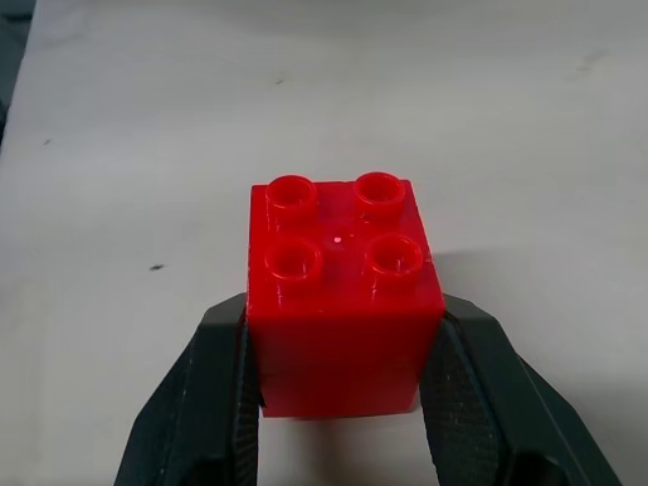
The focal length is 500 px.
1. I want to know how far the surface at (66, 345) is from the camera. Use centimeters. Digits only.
12.5
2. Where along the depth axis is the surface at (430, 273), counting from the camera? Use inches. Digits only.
3.2
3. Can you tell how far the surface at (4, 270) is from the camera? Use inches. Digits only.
5.6
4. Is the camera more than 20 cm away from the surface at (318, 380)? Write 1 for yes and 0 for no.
0
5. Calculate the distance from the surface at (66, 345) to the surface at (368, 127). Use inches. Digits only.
4.2
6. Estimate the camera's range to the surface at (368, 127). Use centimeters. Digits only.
16.0
